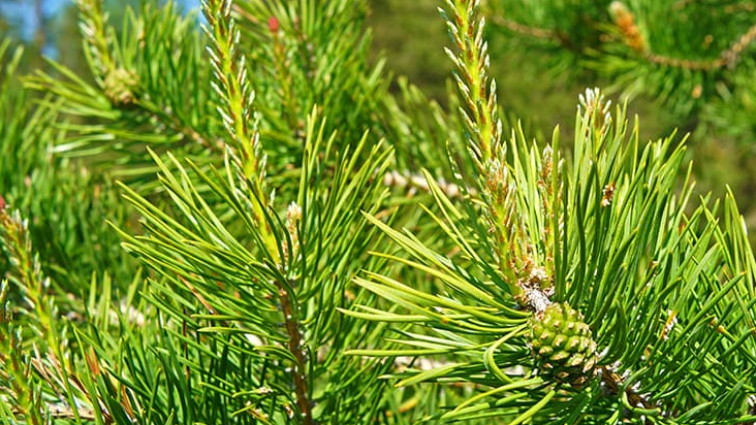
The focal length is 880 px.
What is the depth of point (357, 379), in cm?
32.5
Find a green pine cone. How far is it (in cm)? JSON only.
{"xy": [564, 345], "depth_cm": 24.2}
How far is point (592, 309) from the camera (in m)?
0.250
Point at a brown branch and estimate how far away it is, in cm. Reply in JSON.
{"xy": [305, 404], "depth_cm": 30.0}
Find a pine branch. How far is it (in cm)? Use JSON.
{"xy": [478, 92], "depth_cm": 22.6}
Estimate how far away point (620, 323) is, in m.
0.249
